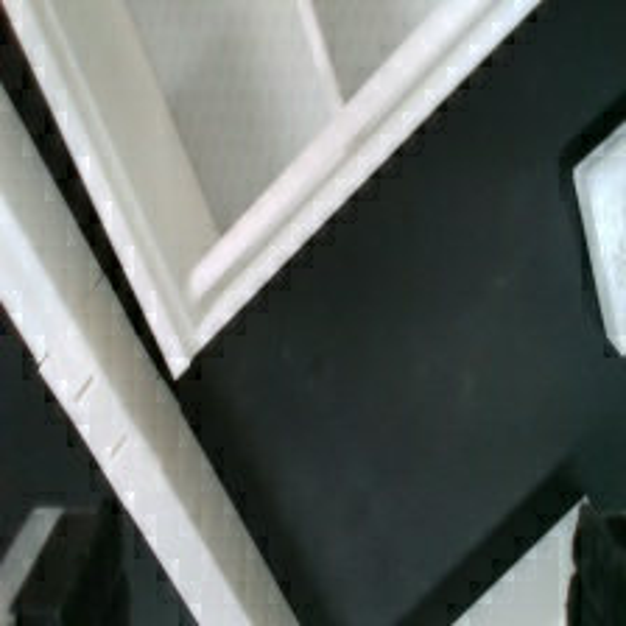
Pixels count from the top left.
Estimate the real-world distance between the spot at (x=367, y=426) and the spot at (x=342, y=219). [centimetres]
6.4

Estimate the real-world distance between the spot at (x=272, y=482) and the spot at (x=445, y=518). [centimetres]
9.4

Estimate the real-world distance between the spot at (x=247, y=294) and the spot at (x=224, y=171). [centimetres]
5.9

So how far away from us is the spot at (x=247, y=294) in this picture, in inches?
5.9

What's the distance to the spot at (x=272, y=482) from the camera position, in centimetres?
23.4

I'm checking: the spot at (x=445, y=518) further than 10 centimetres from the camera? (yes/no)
Yes

